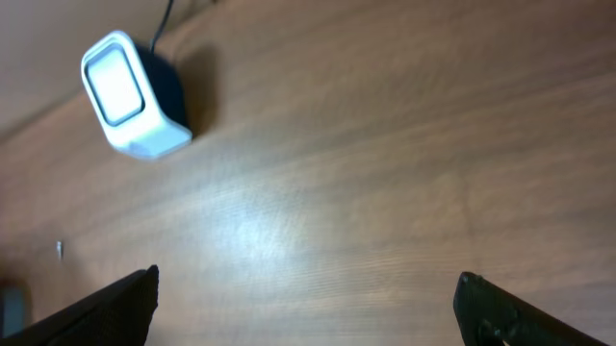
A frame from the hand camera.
[INFO] the spot at pixel (162, 275) to the spot at pixel (584, 100) depth separation: 16 cm
[INFO] distant one of the spot at pixel (485, 86), the spot at pixel (34, 210): the spot at pixel (34, 210)
[INFO] 3D distance between the spot at pixel (485, 86) and the spot at pixel (584, 100): 7 cm
[INFO] farther target (the spot at pixel (173, 296), the spot at pixel (524, 37)): the spot at pixel (173, 296)
[INFO] the spot at pixel (186, 163) camera distance: 39 cm
